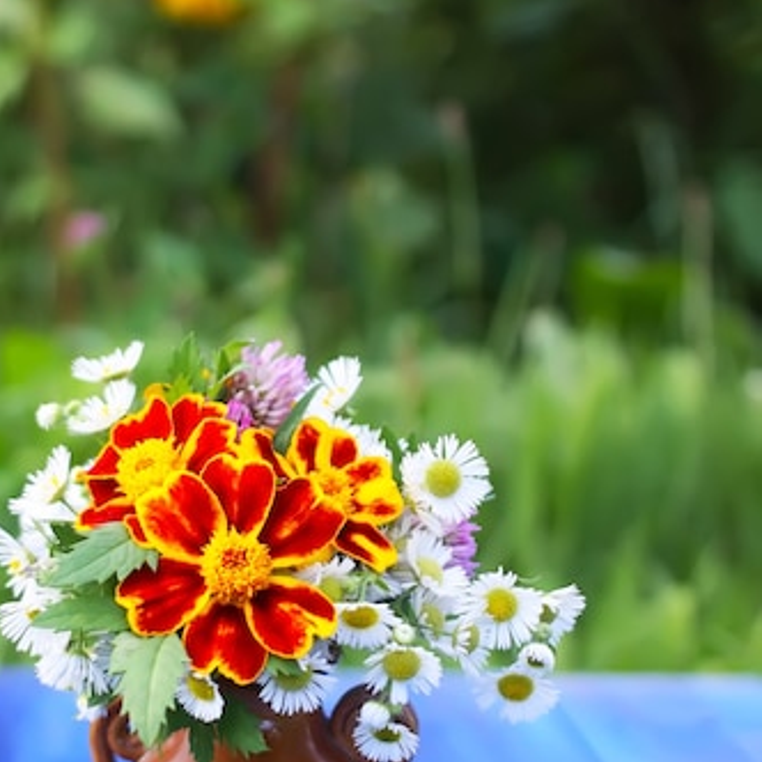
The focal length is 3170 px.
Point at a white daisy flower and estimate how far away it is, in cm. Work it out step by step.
Location: (446, 478)
Edges: (400, 471), (490, 487)
Size in pixels = √((490 - 400)² + (487 - 471)²) = 91 px
Actual size ≈ 2.1 cm
Distance = focal length × actual size / size in pixels = 3170 × 2.1 / 91 = 73.2 cm
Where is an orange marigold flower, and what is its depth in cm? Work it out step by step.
Location: (232, 568)
Edges: (214, 669), (253, 460)
Size in pixels = √((253 - 214)² + (669 - 460)²) = 213 px
Actual size ≈ 4.7 cm
Distance = focal length × actual size / size in pixels = 3170 × 4.7 / 213 = 69.9 cm
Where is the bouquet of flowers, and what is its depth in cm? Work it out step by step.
Location: (260, 556)
Edges: (12, 501), (572, 625)
Size in pixels = √((572 - 12)² + (625 - 501)²) = 574 px
Actual size ≈ 13.1 cm
Distance = focal length × actual size / size in pixels = 3170 × 13.1 / 574 = 72.3 cm
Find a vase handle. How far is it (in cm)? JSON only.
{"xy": [350, 749], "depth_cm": 75.5}
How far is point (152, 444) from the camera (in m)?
0.719
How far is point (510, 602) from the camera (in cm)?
73.1
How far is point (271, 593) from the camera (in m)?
0.710
